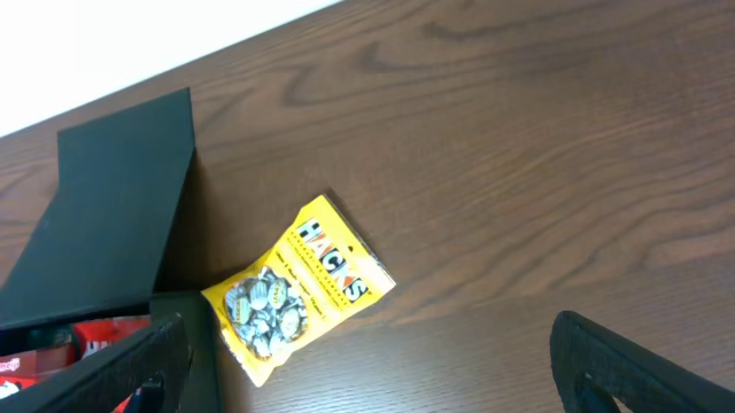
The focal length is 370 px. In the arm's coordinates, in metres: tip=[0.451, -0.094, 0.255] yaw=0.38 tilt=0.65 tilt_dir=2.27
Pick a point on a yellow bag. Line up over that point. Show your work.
Yellow bag: pixel (317, 279)
Spot straight below the gripper: (431, 292)
Offset right in the image ≈ -0.103 m
Offset up in the image ≈ 0.011 m
Image right, in the arm's axes = (cos(yaw), sin(yaw)) = (cos(0.38), sin(0.38)) = (0.929, 0.371)
Image up, in the arm's axes = (-sin(yaw), cos(yaw)) = (-0.371, 0.929)
Move = offset right * image right + offset up * image up = -0.103 * (0.929, 0.371) + 0.011 * (-0.371, 0.929) = (-0.100, -0.028) m
Target = tip + move = (0.451, -0.094) + (-0.100, -0.028) = (0.351, -0.122) m
Length of the move = sqrt((-0.100)^2 + (-0.028)^2) = 0.104 m
Lined up before moving (within 0.02 m)? 0.104 >= 0.02, so no
